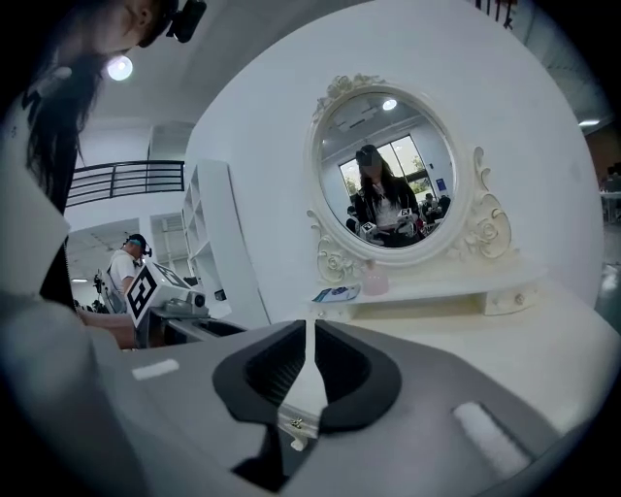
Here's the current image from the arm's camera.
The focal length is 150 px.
Along the camera's viewing axis, the bottle @ (375, 279) is 15.5 inches out.
Seen from the camera, of the point at (228, 240) and the point at (290, 247) the further one is the point at (228, 240).
Relative to the camera, the point at (193, 132) sits at a depth of 73.1 inches.
The point at (316, 176) sits deeper in the scene than the point at (404, 204), by 5.0 inches.
